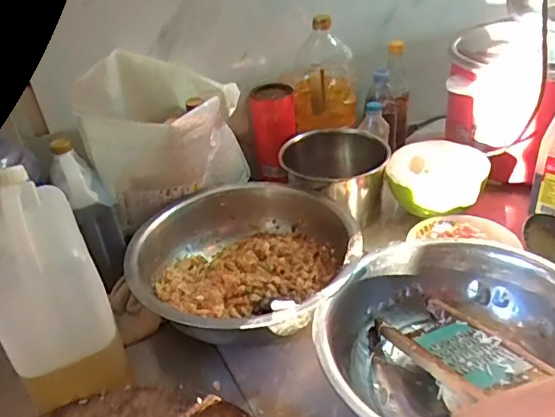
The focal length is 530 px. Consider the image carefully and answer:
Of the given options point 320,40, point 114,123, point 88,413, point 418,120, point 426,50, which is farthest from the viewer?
point 418,120

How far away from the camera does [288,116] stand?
105.0 centimetres

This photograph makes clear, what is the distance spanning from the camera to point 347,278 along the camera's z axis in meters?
0.71

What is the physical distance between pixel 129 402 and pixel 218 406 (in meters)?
0.11

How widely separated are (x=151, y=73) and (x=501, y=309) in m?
0.68

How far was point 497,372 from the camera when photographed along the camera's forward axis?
0.58 m

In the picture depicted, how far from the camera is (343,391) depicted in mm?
561

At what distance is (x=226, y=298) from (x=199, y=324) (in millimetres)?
118

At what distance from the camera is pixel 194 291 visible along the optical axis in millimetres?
805

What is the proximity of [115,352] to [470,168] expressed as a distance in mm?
655

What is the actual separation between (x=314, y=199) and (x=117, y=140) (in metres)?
0.34

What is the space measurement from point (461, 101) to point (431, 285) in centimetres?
40.8

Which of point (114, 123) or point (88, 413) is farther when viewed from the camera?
point (114, 123)

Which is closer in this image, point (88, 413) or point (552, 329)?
point (88, 413)

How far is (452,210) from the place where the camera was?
2.908ft

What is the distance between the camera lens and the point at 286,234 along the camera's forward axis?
36.93 inches

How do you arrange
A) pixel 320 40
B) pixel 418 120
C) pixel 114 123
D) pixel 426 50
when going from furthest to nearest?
pixel 418 120 → pixel 426 50 → pixel 320 40 → pixel 114 123

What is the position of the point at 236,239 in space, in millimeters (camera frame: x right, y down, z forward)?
(-75, 56, 948)

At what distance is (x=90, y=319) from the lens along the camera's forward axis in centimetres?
60.7

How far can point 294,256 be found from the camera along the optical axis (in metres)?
0.86

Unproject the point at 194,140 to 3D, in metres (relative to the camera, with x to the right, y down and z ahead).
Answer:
(-0.135, -0.110, 0.860)

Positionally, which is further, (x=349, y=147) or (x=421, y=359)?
(x=349, y=147)

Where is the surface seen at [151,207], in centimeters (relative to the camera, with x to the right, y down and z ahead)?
(-22.0, -0.2, 91.6)
